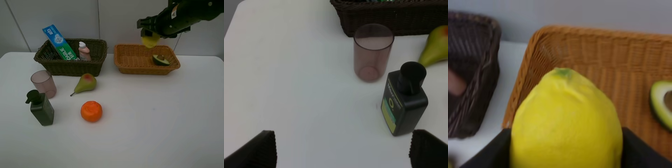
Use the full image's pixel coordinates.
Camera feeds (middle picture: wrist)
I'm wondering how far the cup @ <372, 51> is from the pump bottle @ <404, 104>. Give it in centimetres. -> ~10.6 centimetres
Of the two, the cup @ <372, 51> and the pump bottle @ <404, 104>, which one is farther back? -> the cup
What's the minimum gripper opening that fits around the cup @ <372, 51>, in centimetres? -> ~6.2 centimetres
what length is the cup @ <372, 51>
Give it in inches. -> ~4.2 inches
